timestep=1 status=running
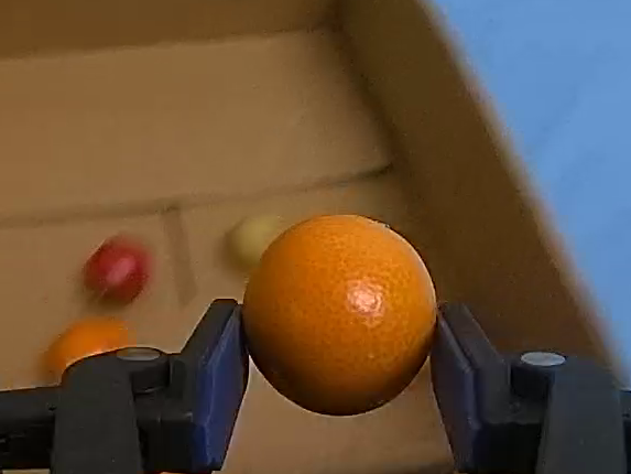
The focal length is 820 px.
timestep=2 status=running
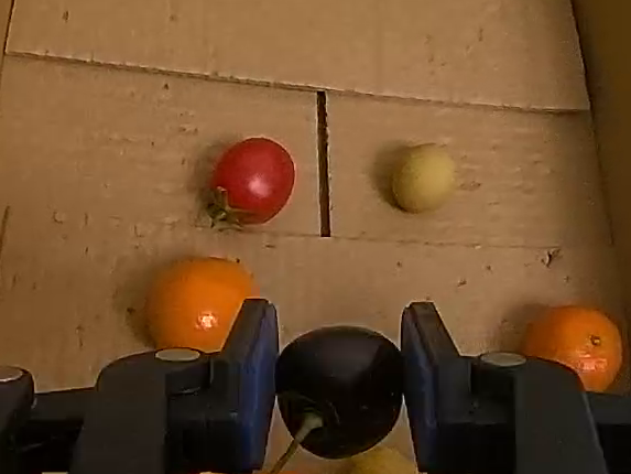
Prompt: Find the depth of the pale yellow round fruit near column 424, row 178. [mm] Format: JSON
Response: {"result_mm": 328}

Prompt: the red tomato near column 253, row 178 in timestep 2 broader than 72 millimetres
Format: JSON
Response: {"result": false}

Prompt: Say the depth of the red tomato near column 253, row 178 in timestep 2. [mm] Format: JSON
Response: {"result_mm": 303}

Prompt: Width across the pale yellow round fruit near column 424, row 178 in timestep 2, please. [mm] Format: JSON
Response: {"result_mm": 28}

